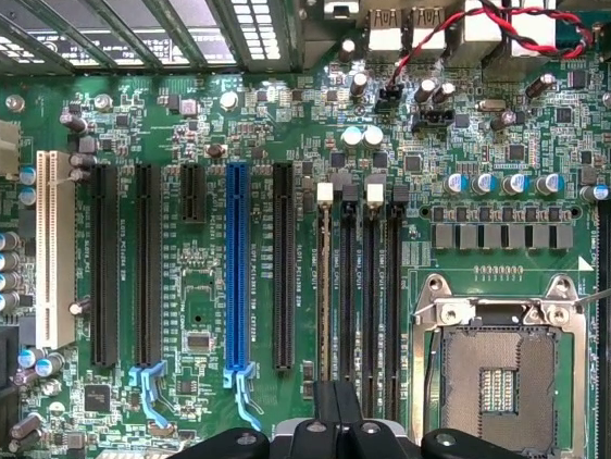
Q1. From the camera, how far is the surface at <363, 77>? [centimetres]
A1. The surface at <363, 77> sits about 18.3 cm away.

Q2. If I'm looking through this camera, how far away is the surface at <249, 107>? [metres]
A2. The surface at <249, 107> sits about 0.196 m away.

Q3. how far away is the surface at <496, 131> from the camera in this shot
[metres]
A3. The camera is 0.192 m from the surface at <496, 131>.

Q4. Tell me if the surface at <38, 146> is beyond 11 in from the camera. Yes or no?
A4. No.

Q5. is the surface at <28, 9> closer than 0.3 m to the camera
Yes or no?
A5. Yes.

